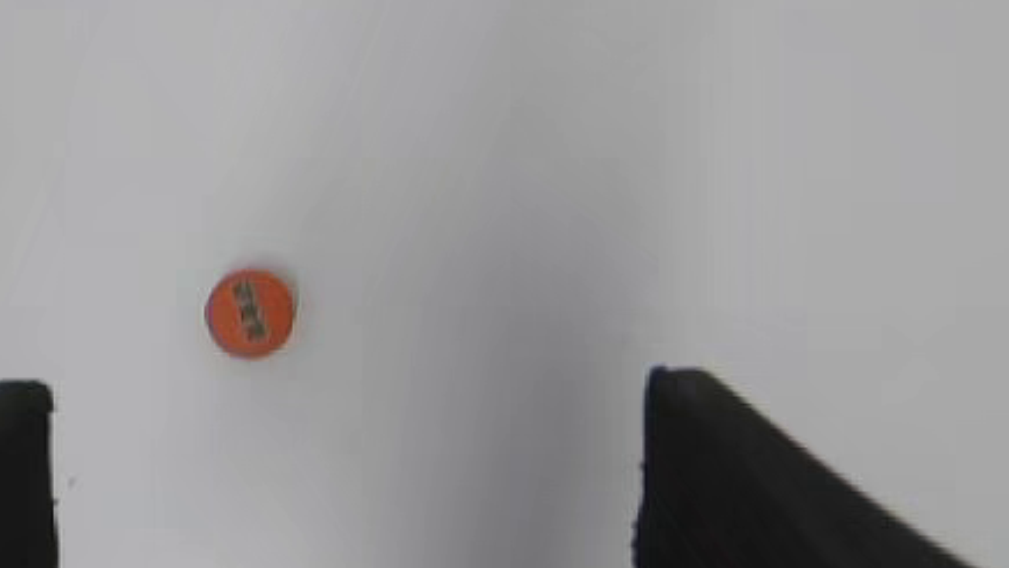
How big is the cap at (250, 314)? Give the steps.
Actual span ≈ 3.1 cm
Opposite edges: (250, 267), (250, 360)
Span in pixels = 360 - 267 = 93 px
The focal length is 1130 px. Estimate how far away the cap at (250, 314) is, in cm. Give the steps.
Depth = focal length · actual span / span in pixels = 1130 · 3.1 / 93 = 37.7 cm
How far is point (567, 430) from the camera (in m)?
0.383
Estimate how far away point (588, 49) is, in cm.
41.7
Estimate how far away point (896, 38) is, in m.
0.428
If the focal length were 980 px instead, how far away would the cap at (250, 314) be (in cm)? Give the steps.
Depth = focal length · actual span / span in pixels = 980 · 3.1 / 93 = 32.7 cm
